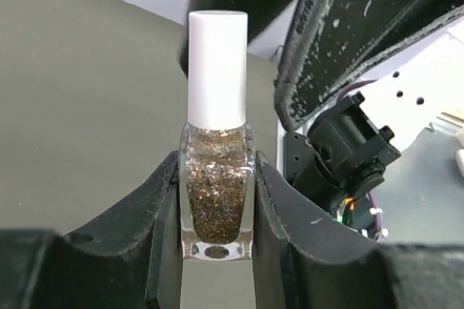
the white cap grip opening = 1.5 cm.
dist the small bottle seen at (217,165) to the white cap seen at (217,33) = 3.4 cm.
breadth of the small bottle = 1.9 cm.
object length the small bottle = 6.8 cm.
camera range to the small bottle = 10.7 cm.
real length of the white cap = 3.0 cm.
